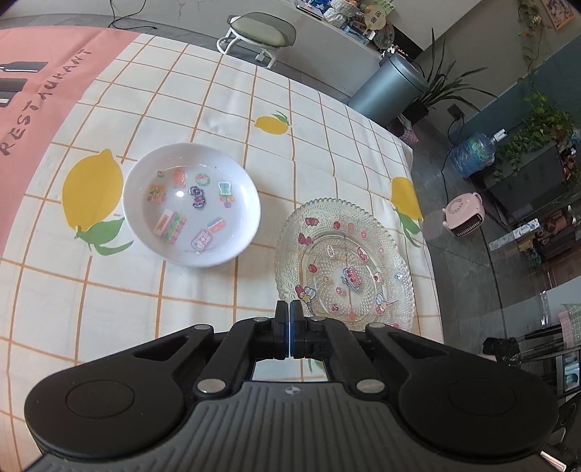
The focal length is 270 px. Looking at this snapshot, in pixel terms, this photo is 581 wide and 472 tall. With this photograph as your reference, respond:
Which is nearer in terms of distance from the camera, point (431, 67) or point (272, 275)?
point (272, 275)

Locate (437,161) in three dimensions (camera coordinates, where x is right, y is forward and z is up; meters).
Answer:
(1.004, 1.614, 0.561)

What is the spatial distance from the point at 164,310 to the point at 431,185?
5.104 ft

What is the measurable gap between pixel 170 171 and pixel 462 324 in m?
1.288

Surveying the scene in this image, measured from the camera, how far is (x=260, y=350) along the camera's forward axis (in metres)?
0.099

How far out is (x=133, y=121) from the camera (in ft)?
0.581

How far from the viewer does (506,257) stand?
1.885 metres

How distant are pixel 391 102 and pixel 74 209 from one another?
1.300 meters

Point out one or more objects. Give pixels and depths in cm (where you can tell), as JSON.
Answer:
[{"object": "white bowl", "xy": [191, 203], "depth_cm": 17.7}, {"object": "checked lemon tablecloth", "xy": [218, 109], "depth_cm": 22.9}, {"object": "glass plate", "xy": [345, 261]}]

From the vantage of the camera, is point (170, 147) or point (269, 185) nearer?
point (170, 147)

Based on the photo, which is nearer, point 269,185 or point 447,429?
point 447,429

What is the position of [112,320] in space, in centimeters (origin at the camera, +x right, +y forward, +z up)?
(-10.1, 12.4, -4.4)

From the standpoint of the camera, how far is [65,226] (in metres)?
0.125

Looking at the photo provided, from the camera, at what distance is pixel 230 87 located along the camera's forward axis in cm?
25.3

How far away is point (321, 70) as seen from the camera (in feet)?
3.766

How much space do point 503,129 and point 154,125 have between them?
2.331m

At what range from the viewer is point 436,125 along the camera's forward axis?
5.612ft
